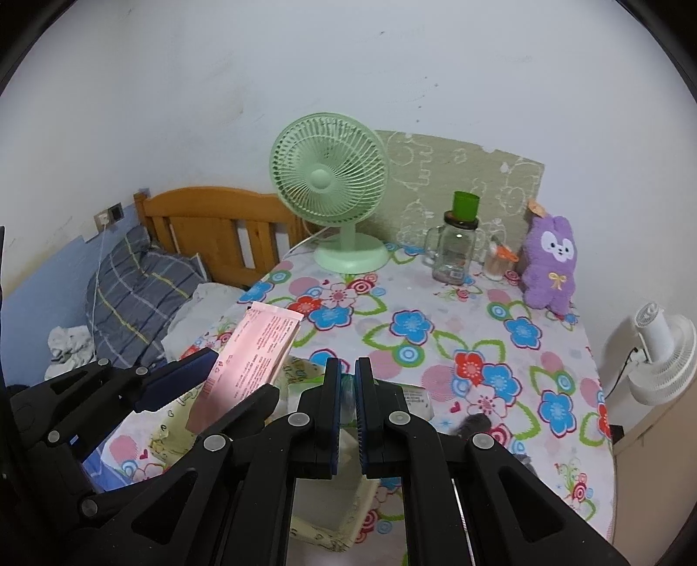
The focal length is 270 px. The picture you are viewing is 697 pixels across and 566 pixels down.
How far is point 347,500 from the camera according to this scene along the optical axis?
0.721 ft

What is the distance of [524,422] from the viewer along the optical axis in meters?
0.279

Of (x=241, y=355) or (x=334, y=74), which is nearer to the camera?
(x=241, y=355)

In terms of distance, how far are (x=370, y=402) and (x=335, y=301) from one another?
40.5 centimetres

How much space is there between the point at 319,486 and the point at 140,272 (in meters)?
1.047

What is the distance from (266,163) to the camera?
0.670 meters

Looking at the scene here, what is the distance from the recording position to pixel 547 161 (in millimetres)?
411

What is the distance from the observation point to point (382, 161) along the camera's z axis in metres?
0.390

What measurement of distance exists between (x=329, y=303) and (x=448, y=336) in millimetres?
218

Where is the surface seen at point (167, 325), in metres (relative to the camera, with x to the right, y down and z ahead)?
(-0.594, 0.091, 0.745)

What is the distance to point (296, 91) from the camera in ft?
1.702

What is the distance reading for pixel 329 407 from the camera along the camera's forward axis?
0.084 metres

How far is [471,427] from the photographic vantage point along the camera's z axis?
25.6cm

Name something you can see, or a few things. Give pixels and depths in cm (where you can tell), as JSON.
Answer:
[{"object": "cream box", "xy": [170, 436], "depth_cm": 19.1}, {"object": "green desk fan", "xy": [329, 179], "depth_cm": 40.8}, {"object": "purple plush bunny", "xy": [551, 266], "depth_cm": 43.4}, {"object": "white fan", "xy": [662, 353]}, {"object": "table", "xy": [436, 348], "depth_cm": 39.7}, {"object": "plaid pillow", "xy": [135, 296], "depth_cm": 75.7}]

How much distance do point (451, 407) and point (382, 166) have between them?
1.231 feet

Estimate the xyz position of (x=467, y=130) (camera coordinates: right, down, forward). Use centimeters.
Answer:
(26.3, -36.4, 45.6)

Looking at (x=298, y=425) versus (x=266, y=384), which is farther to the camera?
(x=266, y=384)

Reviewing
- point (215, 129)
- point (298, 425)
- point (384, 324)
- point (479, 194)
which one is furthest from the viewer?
point (215, 129)
